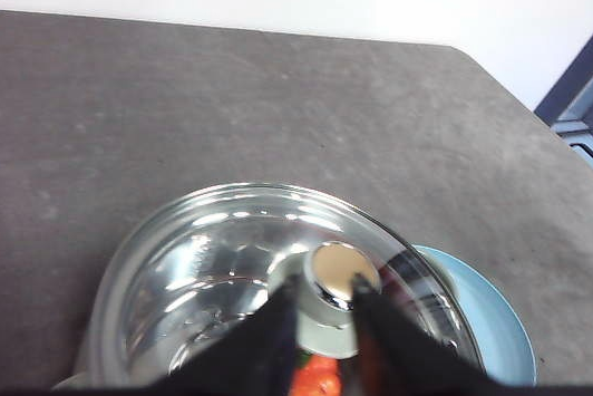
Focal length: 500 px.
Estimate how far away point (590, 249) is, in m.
0.74
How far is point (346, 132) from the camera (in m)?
0.72
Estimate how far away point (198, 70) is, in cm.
69.6
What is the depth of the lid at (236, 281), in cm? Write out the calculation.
Actual size ≈ 22.7 cm
Edges: (99, 289), (437, 270)
Size in the image = √((437 − 99)² + (289 − 270)²) = 339 px
Depth = focal length × actual size ÷ size in the image = 500 × 22.7 ÷ 339 = 33.5 cm
